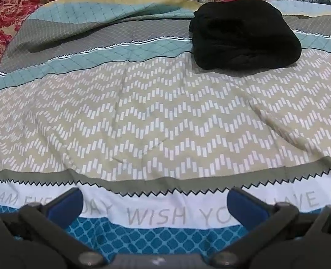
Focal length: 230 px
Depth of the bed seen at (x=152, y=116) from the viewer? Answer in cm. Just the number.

32.3

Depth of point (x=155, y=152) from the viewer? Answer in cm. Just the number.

28.3

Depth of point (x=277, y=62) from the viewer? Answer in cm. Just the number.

35.5

